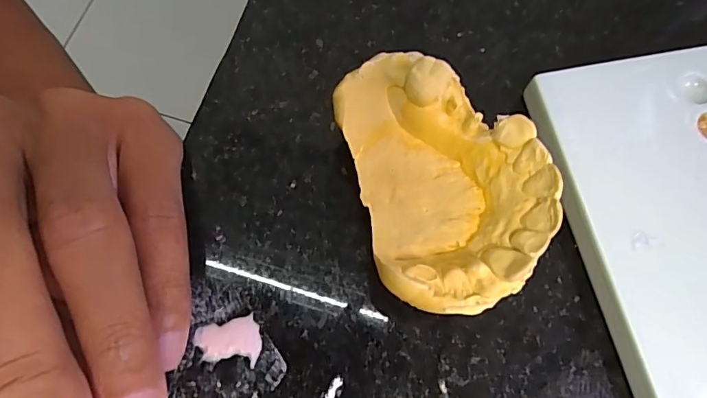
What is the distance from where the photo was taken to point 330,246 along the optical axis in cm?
14.7

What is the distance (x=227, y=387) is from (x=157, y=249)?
0.043 metres

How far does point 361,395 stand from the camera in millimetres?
134

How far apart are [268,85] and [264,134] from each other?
0.019m

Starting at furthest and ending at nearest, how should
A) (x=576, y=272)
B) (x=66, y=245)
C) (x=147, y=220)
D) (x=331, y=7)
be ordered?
(x=331, y=7)
(x=576, y=272)
(x=147, y=220)
(x=66, y=245)

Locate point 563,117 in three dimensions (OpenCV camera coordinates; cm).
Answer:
(6.7, -2.6, 15.3)

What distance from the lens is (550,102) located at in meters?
0.154

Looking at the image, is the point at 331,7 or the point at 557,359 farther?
the point at 331,7

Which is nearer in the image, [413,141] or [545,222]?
[545,222]

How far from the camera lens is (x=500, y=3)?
0.577 feet

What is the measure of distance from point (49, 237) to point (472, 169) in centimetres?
10.3

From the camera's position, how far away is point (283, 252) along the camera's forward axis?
0.479ft

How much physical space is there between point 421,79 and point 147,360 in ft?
0.309

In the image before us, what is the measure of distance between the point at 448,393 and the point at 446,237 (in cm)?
4.4

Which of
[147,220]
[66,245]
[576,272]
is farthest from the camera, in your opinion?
[576,272]

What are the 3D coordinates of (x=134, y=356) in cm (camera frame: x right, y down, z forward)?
(-4.7, 3.4, 10.5)

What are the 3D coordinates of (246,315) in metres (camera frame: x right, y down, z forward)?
(-0.031, 0.034, 0.139)

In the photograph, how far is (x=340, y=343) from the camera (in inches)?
5.43

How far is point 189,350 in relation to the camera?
0.446 ft

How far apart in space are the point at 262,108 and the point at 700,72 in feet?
0.472

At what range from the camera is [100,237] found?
103 millimetres

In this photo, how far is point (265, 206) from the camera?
0.150 m
